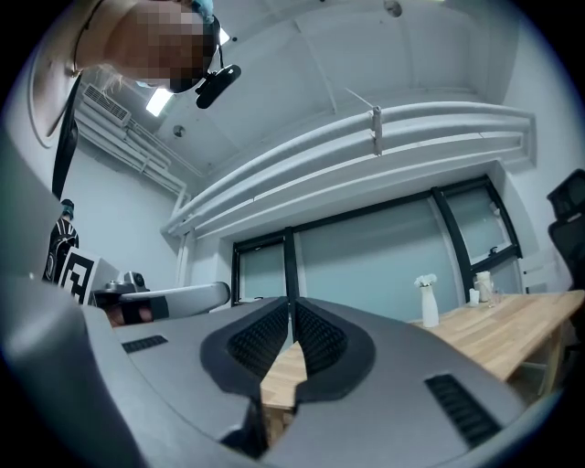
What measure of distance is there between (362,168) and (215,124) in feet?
6.806

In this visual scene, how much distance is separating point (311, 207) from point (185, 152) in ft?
7.963

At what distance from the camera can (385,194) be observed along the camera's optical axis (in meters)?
1.080

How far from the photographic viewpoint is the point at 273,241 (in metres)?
1.619

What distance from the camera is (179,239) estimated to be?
6.614 ft

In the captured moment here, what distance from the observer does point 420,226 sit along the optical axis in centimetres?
101.9

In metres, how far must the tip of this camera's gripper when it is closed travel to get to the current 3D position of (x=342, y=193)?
1.185

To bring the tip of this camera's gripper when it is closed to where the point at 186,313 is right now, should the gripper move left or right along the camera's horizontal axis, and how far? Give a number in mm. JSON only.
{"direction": "left", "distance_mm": 86}

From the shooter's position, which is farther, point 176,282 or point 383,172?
point 176,282

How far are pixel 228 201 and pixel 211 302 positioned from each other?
4.592 feet

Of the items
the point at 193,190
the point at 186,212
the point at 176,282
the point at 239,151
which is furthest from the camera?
the point at 193,190

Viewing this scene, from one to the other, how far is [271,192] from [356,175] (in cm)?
82.4

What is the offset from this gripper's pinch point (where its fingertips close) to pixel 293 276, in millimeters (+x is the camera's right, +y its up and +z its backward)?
(8, -395, -1237)

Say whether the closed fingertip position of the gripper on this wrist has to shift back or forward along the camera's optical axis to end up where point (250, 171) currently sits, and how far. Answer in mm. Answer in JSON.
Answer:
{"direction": "forward", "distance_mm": 904}

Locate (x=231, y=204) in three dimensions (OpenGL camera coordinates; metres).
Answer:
(-0.648, 0.289, -1.355)

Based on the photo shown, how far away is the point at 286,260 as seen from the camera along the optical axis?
1.438 metres

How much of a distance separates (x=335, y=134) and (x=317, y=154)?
0.214 metres

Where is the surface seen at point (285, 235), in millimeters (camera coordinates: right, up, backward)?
(-91, -39, -1549)

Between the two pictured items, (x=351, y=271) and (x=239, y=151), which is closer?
(x=351, y=271)

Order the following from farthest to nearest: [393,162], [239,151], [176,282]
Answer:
[239,151] → [176,282] → [393,162]

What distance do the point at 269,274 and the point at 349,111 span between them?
222.0cm

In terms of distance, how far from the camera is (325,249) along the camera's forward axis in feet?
4.559

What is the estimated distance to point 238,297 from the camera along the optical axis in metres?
1.623

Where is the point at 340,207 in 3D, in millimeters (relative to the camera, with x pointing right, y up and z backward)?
(439, 234, -1245)

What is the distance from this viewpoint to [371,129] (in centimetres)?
71.7

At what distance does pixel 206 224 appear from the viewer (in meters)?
1.775

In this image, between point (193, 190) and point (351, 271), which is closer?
point (351, 271)
